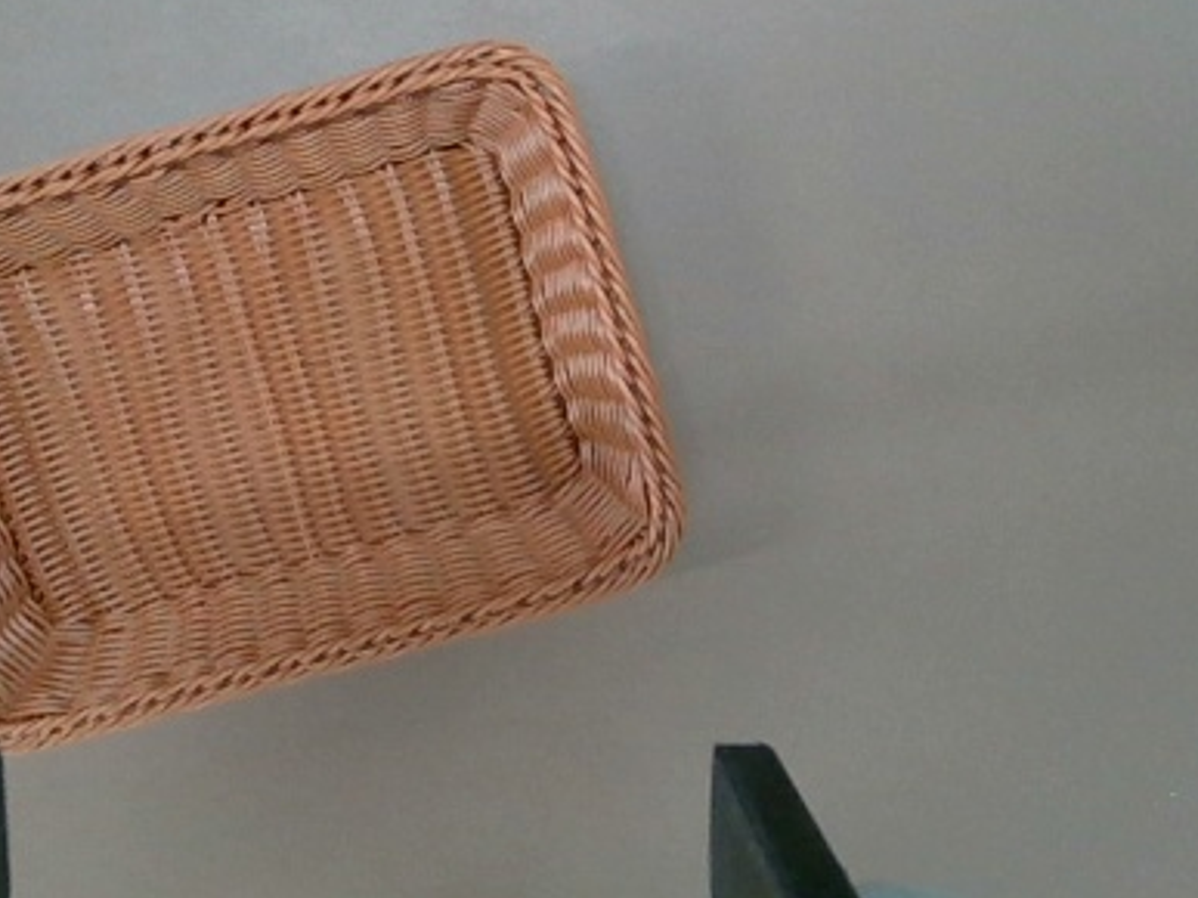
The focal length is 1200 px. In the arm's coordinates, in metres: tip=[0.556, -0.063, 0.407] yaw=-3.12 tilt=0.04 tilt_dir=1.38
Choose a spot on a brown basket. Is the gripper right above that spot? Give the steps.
Brown basket: pixel (258, 397)
Where the gripper would land: (423, 343)
Offset right in the picture ≈ -0.078 m
Offset up in the picture ≈ -0.025 m
Picture right, in the arm's axes = (cos(yaw), sin(yaw)) = (cos(-3.12), sin(-3.12)) = (-1.000, -0.022)
Picture up, in the arm's axes = (-sin(yaw), cos(yaw)) = (0.022, -1.000)
Move = offset right × picture right + offset up × picture up = -0.078 × (-1.000, -0.022) + (-0.025) × (0.022, -1.000) = (0.077, 0.027) m
New position = tip + move = (0.556, -0.063) + (0.077, 0.027) = (0.633, -0.036) m
Distance to move = √(0.077² + 0.027²) = 0.082 m
Lined up (within 0.02 m)? 0.082 ≥ 0.02, so no
